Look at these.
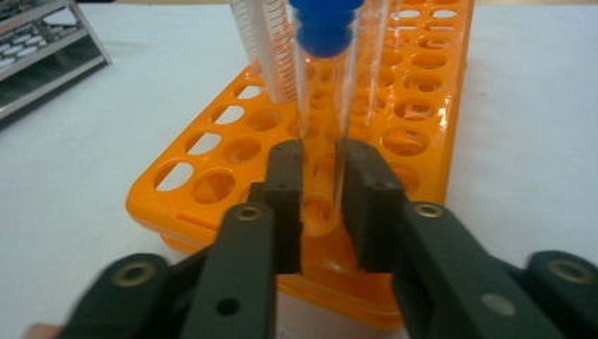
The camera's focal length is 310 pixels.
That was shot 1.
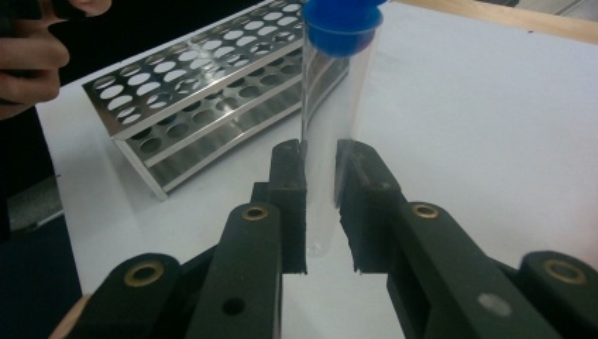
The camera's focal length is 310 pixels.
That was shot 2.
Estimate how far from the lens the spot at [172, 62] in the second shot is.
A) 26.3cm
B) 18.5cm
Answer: A)
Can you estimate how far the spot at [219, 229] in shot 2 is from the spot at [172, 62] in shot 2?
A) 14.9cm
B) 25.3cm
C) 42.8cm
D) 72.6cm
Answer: A)
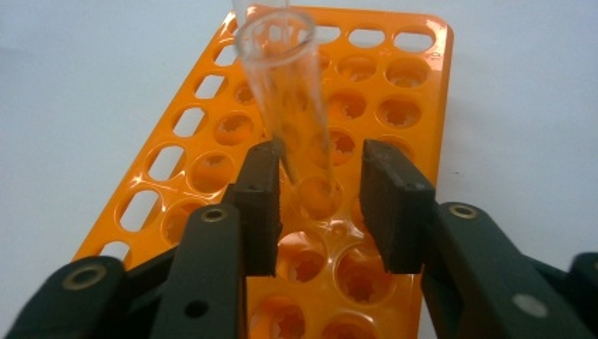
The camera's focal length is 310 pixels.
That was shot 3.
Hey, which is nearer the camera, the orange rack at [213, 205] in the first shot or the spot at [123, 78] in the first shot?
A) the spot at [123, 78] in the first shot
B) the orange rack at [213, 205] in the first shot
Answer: B)
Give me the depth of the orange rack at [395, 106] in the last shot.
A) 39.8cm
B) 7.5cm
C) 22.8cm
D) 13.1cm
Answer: D)
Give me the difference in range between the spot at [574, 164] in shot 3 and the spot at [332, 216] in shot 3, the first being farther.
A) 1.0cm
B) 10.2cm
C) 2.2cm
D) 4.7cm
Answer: D)
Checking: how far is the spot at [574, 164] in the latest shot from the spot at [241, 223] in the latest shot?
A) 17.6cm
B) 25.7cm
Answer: A)
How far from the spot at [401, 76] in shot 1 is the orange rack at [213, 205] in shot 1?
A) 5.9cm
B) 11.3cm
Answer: B)
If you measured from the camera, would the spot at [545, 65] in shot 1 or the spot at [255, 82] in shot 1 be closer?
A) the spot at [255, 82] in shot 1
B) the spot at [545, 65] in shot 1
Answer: A)
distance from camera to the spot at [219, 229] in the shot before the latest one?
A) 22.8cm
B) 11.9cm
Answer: A)
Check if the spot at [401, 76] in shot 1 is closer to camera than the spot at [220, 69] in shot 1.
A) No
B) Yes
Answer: B)
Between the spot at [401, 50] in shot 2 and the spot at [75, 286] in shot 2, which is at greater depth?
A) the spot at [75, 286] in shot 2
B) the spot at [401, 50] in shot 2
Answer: B)
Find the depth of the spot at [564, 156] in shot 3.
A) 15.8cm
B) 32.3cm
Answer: A)
